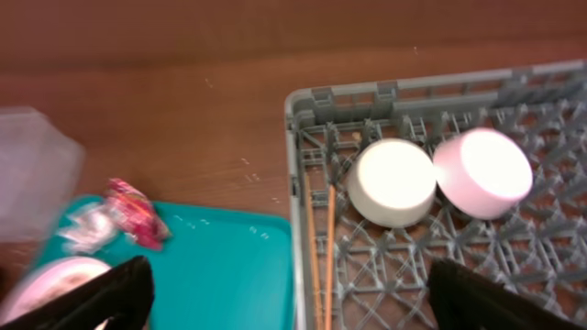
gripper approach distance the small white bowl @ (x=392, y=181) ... 25.7 centimeters
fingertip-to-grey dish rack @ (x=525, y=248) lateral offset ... right by 31.1 centimeters
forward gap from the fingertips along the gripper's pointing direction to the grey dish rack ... 24.2 centimeters
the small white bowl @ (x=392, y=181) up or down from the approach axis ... down
